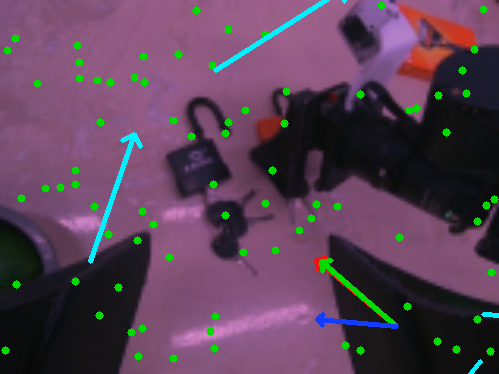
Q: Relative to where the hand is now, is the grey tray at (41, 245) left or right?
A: left
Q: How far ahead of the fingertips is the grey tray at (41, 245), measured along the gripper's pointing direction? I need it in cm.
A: 3.8 centimetres
